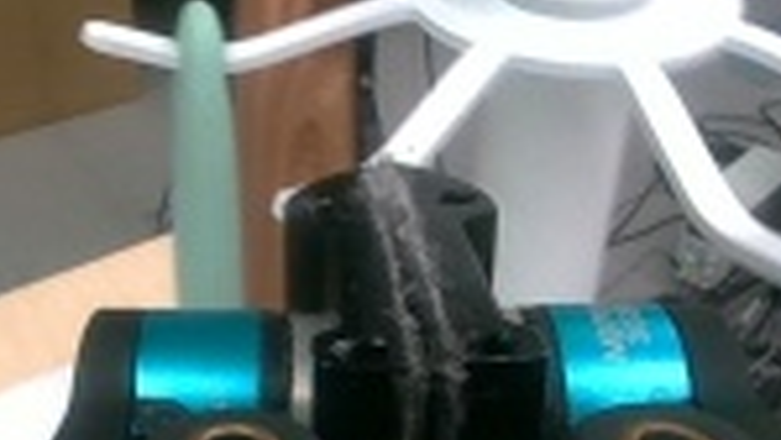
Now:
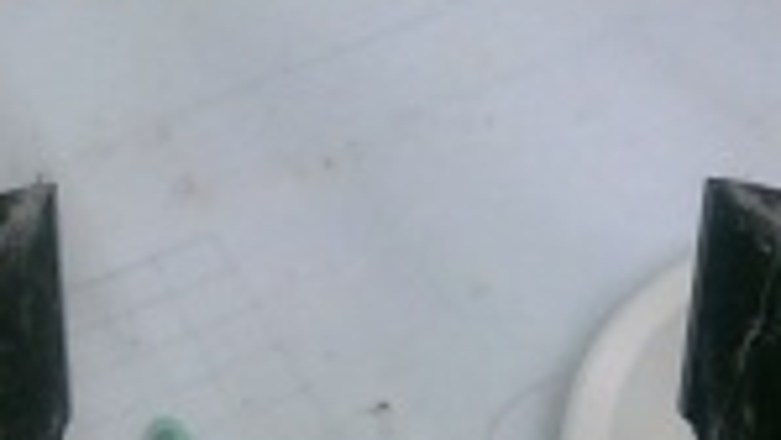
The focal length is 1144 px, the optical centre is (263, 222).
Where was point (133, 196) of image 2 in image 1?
out of view
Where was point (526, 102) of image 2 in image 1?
out of view
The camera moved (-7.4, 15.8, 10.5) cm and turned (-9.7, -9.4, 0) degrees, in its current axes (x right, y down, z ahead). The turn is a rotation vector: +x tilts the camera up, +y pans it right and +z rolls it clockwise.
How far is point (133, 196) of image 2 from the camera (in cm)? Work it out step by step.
Same point in image 1: out of view, so can't triangulate
Depth ~ 43.8 cm
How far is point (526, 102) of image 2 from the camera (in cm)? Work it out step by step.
Same point in image 1: out of view, so can't triangulate
Depth ~ 44.8 cm
